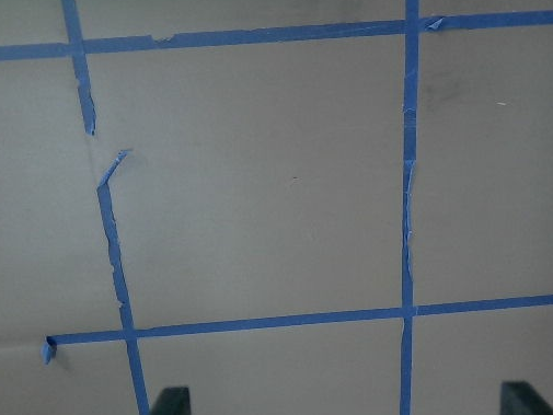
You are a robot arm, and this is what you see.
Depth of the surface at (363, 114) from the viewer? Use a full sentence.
The picture puts the surface at (363, 114) at a depth of 38.8 centimetres.
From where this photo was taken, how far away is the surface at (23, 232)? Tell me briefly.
The depth of the surface at (23, 232) is 41.4 centimetres.
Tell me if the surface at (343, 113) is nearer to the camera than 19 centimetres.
no
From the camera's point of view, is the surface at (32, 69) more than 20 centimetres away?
yes
